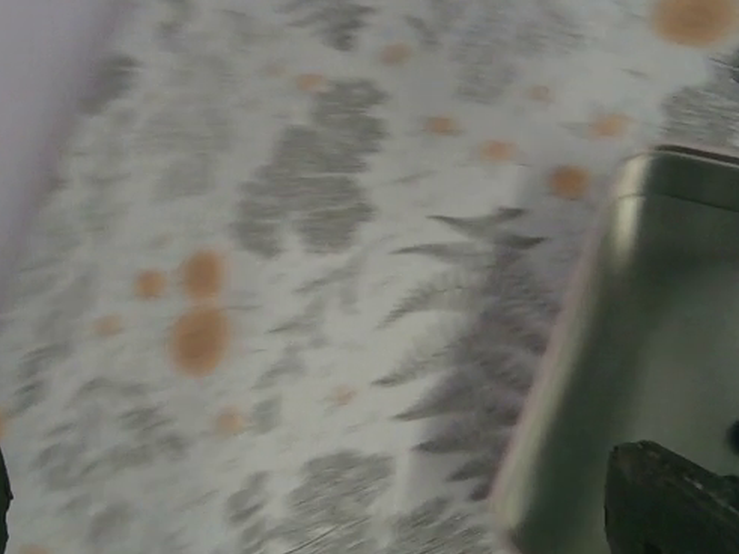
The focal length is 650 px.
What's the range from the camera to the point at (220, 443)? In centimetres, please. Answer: 35.1 centimetres
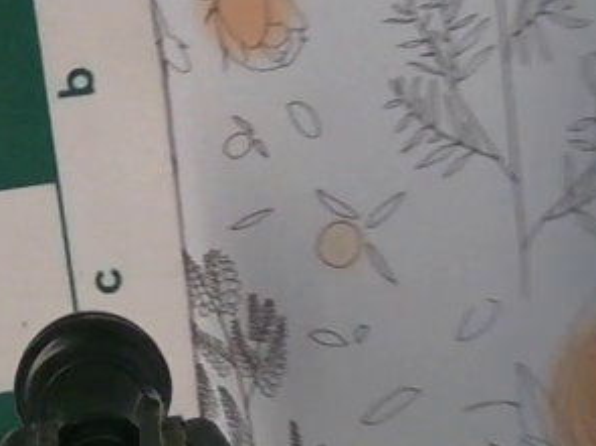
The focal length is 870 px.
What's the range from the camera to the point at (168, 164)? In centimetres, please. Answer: 16.2 centimetres
